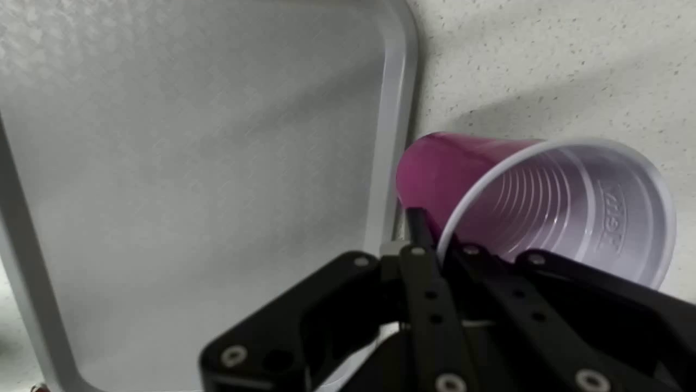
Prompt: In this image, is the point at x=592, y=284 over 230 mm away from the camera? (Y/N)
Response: N

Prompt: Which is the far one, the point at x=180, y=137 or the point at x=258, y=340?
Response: the point at x=180, y=137

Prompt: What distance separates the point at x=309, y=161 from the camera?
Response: 311 mm

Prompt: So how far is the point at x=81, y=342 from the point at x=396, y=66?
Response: 373 mm

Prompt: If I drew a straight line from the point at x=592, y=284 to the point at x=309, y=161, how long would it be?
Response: 231 mm

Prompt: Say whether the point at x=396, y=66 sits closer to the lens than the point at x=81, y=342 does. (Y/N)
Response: Y

